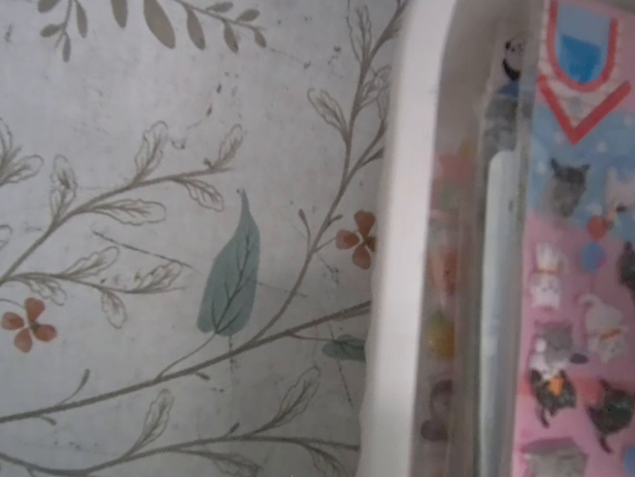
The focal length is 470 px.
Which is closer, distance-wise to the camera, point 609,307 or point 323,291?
point 609,307

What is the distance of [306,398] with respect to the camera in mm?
120

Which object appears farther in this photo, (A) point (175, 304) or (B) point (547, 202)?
(A) point (175, 304)

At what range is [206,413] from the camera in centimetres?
11.8

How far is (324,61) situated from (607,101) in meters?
0.069

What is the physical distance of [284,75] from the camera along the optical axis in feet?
0.433

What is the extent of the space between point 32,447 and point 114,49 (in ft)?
0.315

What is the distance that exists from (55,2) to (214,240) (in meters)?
0.069

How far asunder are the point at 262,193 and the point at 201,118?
2.4 cm

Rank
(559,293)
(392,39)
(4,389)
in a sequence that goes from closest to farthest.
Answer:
(559,293) < (4,389) < (392,39)

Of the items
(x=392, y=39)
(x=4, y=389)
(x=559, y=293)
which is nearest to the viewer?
(x=559, y=293)

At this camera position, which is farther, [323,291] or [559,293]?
[323,291]

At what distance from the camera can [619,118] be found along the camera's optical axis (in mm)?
100

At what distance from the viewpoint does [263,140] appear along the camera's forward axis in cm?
12.9

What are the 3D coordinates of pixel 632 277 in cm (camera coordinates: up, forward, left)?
(-0.8, 9.5, -6.4)

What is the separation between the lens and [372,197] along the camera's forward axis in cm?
13.0

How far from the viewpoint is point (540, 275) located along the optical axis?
9.2 centimetres

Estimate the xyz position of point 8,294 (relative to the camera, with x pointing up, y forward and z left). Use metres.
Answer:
(-0.014, 0.118, 0.077)

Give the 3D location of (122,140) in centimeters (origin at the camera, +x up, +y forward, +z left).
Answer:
(2.2, 12.6, 5.0)

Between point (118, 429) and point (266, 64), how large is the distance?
0.315 feet

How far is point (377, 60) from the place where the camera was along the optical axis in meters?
0.135

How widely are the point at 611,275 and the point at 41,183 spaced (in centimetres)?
13.3

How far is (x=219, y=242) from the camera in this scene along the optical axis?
124 millimetres
